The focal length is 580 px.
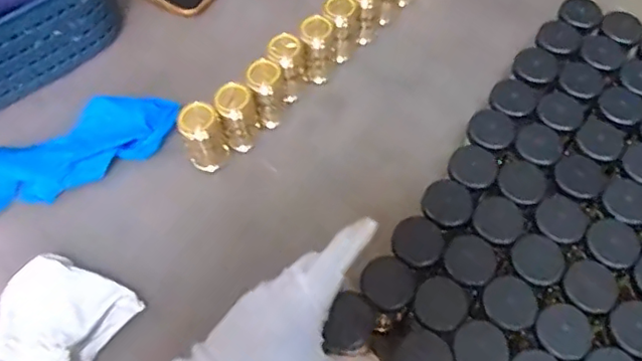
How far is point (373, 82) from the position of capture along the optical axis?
547 mm

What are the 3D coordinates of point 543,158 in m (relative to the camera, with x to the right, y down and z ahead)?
(0.163, -0.017, 0.415)

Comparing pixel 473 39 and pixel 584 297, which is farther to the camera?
pixel 473 39

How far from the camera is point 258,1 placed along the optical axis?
23.64 inches

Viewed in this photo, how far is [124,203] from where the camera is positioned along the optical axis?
19.46 inches

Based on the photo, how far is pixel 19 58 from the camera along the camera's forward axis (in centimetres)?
49.6

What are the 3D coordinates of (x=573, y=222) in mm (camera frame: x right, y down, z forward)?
(173, 28, 392)

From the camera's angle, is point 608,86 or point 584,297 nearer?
point 584,297

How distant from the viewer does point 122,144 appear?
19.54 inches

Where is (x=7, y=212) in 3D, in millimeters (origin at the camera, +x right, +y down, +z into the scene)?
(-249, 23, 485)

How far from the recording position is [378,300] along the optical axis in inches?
14.85

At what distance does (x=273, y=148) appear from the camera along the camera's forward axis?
20.34 inches

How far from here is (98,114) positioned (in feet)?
1.626

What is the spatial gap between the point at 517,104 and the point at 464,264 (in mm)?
137

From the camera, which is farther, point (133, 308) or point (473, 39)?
point (473, 39)

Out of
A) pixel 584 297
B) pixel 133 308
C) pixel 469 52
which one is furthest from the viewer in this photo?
pixel 469 52

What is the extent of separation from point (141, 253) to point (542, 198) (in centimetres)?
32.4

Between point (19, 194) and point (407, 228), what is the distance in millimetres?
316

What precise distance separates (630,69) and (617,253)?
158 mm

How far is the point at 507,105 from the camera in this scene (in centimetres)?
43.5

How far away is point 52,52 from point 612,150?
470 mm

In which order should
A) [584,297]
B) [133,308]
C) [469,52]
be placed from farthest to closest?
[469,52] > [133,308] > [584,297]

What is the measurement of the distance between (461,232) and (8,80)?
0.396m
